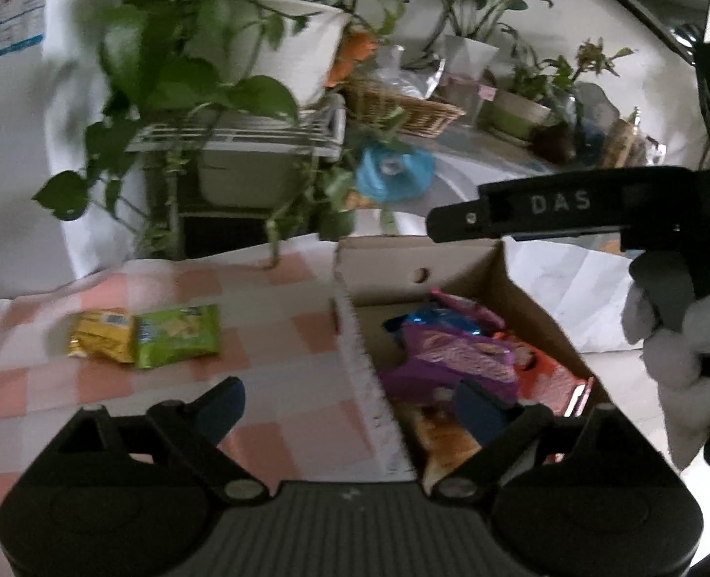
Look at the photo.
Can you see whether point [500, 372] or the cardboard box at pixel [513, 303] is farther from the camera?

the cardboard box at pixel [513, 303]

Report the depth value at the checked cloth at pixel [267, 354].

31.8 cm

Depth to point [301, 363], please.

31.6 cm

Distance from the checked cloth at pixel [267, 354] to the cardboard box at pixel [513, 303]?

26.1 cm

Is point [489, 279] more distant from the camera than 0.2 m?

yes

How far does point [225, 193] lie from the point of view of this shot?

61.0 cm

